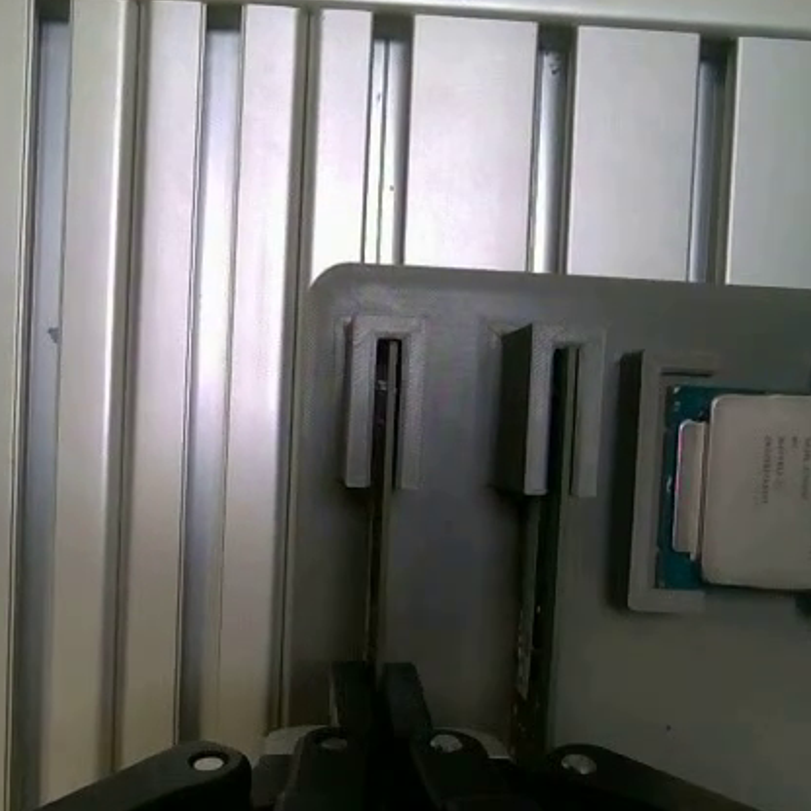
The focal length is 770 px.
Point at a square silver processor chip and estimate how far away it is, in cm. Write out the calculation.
Position in the image: (790, 461)
Endpoints: (782, 587), (794, 396)
Apparent span = sqrt((794 - 782)**2 + (587 - 396)**2) = 191 px
True span ~ 4.2 cm
Depth = focal length * true span / apparent span = 770 * 4.2 / 191 = 16.9 cm
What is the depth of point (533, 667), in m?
0.17
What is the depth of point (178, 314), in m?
0.18
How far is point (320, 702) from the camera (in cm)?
17.9
